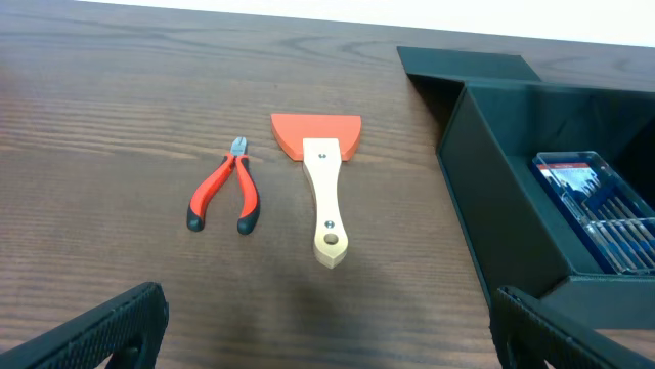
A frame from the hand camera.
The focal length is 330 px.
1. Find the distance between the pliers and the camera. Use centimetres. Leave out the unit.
30.0
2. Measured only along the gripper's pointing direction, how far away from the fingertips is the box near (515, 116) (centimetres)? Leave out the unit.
23.6
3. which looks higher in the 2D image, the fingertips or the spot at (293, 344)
the fingertips
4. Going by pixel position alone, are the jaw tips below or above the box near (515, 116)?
below
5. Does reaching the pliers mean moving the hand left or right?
left
